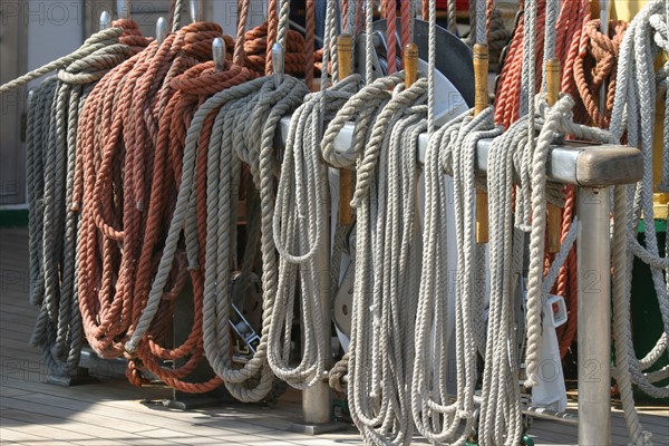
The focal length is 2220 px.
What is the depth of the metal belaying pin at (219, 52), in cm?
736.6
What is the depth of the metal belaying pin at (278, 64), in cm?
721.8
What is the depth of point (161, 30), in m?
7.781
